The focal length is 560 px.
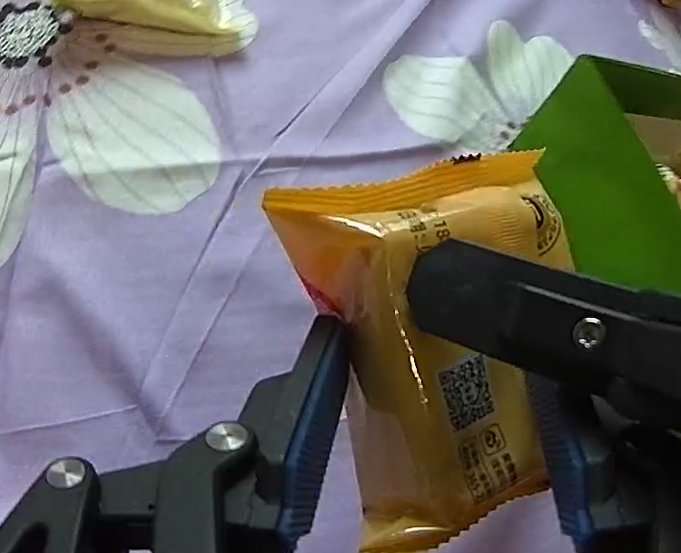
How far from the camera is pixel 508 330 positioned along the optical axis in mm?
85

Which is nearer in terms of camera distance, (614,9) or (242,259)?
(242,259)

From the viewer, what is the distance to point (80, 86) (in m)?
0.212

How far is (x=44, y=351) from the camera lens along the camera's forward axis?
16.4 centimetres

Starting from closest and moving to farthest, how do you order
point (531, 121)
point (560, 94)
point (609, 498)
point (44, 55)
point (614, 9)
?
point (609, 498) < point (44, 55) < point (560, 94) < point (531, 121) < point (614, 9)

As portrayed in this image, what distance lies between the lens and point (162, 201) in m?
0.203

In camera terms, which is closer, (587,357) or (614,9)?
(587,357)

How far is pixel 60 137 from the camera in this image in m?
0.199

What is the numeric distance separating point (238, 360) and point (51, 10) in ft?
0.627

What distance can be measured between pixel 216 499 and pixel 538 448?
0.073m

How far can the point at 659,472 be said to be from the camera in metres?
0.067

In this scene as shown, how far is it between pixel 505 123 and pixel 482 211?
0.193 meters

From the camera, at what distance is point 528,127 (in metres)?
0.261

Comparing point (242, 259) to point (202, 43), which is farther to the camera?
point (202, 43)

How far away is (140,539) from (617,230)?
8.35 inches

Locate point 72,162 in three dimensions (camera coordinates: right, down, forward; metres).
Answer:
(-0.106, -0.039, 0.196)

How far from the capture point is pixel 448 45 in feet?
0.982

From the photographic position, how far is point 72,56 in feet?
0.714

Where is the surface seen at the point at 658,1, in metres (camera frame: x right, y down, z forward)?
(0.364, -0.317, 0.513)

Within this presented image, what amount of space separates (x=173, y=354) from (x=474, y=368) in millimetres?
107

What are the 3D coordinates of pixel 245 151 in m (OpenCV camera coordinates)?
(-0.040, -0.051, 0.226)

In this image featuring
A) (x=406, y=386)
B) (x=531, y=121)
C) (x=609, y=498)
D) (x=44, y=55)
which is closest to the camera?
(x=609, y=498)
